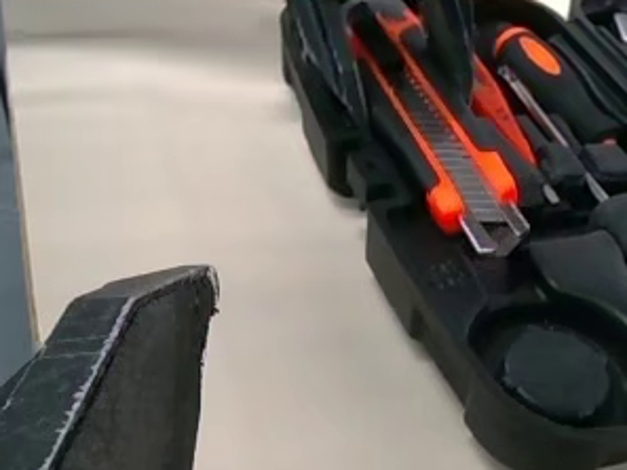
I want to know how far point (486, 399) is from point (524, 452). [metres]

~0.018 metres

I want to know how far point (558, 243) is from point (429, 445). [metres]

~0.087 metres

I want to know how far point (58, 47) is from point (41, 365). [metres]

~0.314 metres

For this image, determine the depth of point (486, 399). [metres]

0.228 metres, roughly.

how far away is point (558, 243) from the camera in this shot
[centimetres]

Somewhere near 27.5 centimetres.

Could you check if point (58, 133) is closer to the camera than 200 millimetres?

No.

